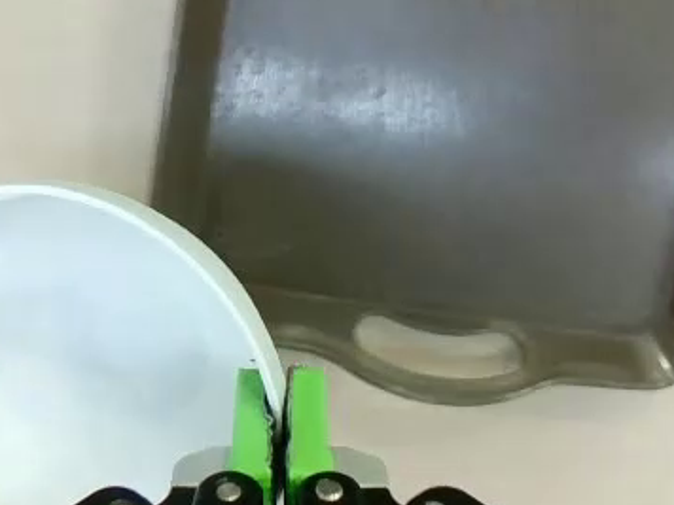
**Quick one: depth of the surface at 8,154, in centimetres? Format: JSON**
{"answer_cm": 31}

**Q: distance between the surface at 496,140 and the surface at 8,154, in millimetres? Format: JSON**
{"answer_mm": 237}

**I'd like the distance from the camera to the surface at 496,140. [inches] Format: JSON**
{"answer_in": 12}

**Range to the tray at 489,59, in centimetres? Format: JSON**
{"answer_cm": 31}

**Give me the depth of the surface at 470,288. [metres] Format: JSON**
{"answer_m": 0.33}

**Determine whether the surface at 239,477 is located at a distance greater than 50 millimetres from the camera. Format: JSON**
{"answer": true}

